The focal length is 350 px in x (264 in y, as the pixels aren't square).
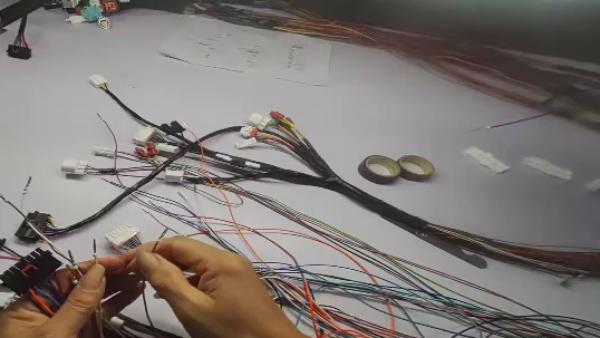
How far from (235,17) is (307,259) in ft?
2.161

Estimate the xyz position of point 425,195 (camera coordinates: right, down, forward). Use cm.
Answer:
(14.6, 4.4, 50.6)

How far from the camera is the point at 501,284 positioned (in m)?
0.438

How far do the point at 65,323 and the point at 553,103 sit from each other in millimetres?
810

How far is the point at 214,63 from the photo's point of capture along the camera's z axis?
589 millimetres

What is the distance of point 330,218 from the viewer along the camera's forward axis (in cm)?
41.6

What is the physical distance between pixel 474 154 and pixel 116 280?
1.701 feet

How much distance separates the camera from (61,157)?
365mm

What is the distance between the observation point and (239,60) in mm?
614

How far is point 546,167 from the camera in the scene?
600mm

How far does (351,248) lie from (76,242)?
281 mm

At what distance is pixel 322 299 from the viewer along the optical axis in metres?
0.351

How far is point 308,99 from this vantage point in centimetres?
56.4

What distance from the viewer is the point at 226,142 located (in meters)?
0.461

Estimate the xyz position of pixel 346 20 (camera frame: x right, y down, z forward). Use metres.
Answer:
(0.089, -0.419, 0.810)

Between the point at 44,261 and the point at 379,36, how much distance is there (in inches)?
31.79

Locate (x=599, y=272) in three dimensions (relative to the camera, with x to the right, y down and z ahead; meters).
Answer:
(0.302, 0.146, 0.490)
